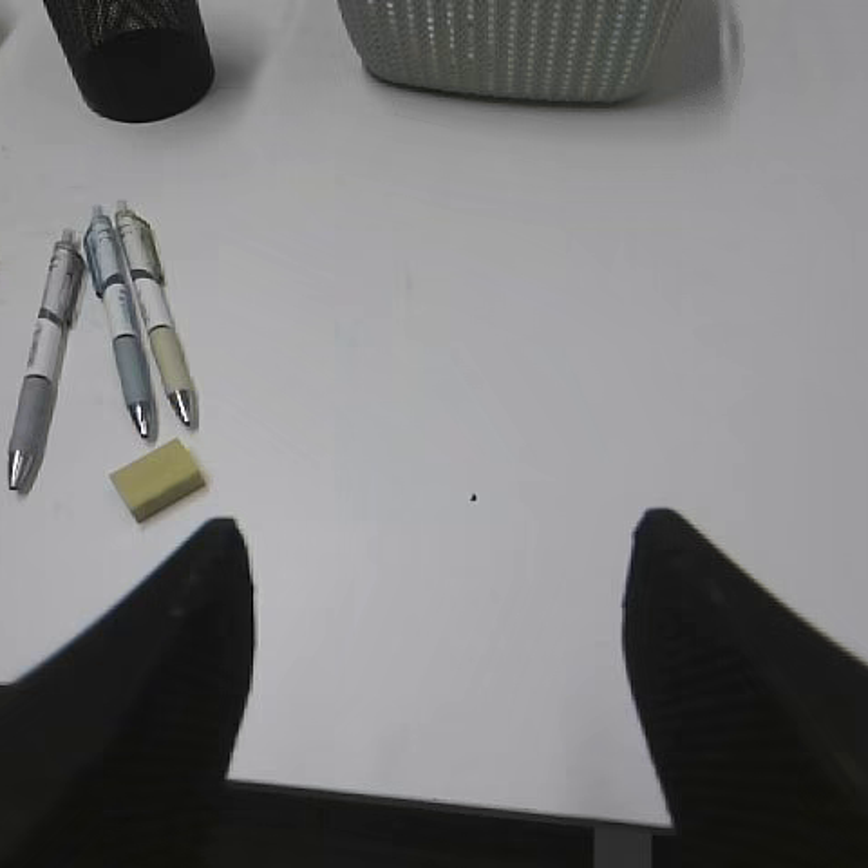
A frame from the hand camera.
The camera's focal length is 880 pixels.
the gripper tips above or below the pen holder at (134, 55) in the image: Below
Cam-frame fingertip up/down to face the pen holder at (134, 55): Up
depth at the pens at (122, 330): 392 mm
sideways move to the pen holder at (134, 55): Left: 148 mm
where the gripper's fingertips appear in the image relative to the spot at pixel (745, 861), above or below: Above
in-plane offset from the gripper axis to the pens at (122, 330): Left: 137 mm, then down: 60 mm
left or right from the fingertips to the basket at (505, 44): Right
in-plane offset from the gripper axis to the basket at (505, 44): Right: 38 mm, then up: 51 mm
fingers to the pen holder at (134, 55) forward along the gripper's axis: 385 mm
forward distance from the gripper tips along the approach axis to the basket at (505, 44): 384 mm
